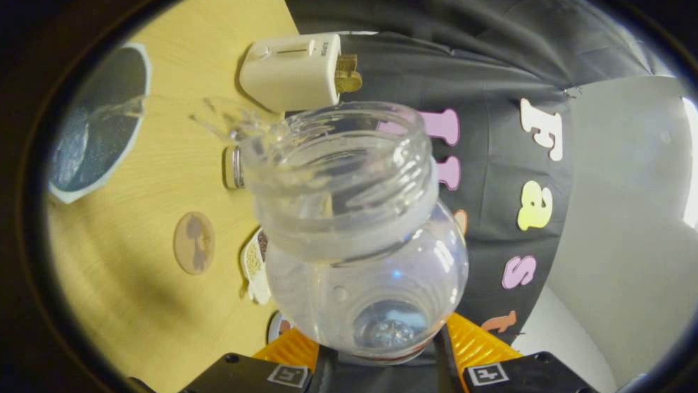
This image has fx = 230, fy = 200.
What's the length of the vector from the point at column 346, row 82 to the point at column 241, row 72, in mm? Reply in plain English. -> That's roughly 227 millimeters.
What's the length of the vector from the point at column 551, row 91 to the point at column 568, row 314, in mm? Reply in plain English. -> That's roughly 1838 millimeters.
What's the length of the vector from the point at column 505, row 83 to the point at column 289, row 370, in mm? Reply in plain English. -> That's roughly 1328 millimeters.
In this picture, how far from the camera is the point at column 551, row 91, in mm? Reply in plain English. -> The point at column 551, row 91 sits about 857 millimeters away.
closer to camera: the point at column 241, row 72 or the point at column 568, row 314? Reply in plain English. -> The closer one is the point at column 241, row 72.
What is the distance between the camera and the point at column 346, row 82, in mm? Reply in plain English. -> That's 443 millimeters.
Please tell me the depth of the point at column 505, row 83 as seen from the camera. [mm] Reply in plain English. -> Close to 833 millimeters.
